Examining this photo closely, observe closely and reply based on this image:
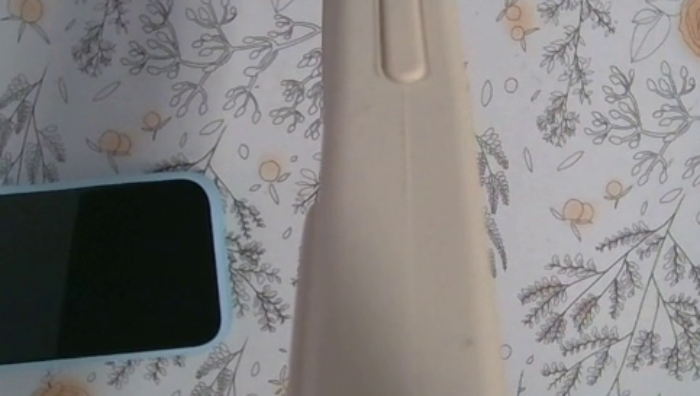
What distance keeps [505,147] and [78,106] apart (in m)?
0.185

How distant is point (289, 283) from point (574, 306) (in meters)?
0.126

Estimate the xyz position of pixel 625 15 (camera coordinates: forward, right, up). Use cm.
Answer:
(26.7, 12.1, 8.0)

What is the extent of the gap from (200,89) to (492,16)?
0.427 ft

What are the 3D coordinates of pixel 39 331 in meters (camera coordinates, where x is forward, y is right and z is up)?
(0.266, -0.128, -0.055)

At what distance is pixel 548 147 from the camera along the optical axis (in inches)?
10.64

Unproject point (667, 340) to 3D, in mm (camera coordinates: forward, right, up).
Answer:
(272, 141, -63)

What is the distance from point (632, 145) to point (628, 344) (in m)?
0.088

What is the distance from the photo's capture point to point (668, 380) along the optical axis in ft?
0.896

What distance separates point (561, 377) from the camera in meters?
0.274

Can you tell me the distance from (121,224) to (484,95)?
0.534 feet

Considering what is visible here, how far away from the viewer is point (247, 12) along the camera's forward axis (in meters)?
0.271

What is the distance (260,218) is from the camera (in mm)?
274

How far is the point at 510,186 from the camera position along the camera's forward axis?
27.1 cm

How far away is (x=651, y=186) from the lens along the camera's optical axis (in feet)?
0.886

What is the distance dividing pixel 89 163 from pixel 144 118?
0.031 meters

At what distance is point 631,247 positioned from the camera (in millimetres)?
271

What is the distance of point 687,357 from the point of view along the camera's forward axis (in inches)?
10.73
